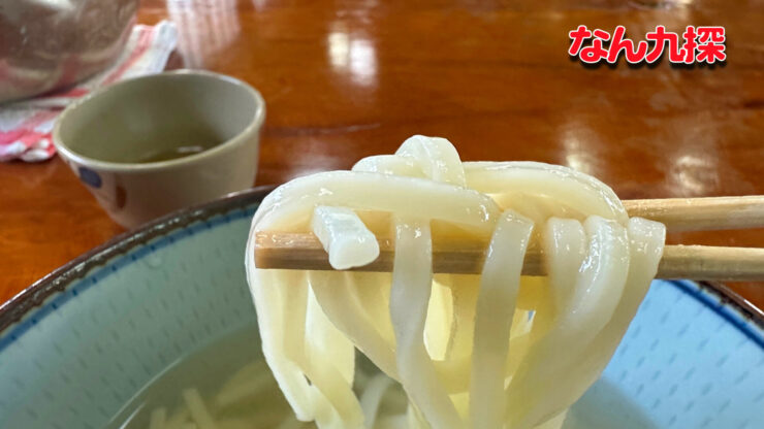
How long is the ceramic bowl at pixel x=162, y=142 at its longest point?
=> ~0.088 m
